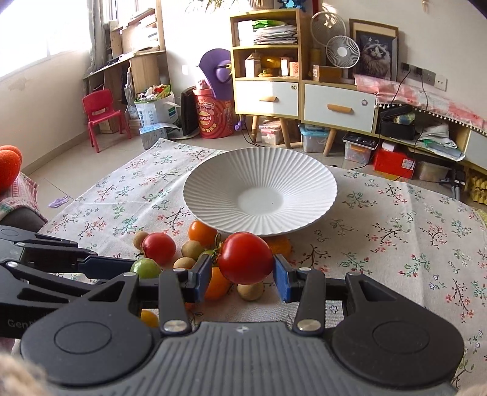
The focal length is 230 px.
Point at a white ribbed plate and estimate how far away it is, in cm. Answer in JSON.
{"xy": [304, 182], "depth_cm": 32.4}
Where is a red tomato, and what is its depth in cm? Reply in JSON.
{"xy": [244, 257], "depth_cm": 12.9}
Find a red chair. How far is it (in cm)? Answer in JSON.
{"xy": [102, 117], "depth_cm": 157.1}
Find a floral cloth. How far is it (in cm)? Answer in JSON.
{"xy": [410, 231], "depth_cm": 24.9}
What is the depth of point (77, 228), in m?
0.31
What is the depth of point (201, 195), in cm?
30.7
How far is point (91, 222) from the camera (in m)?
0.33
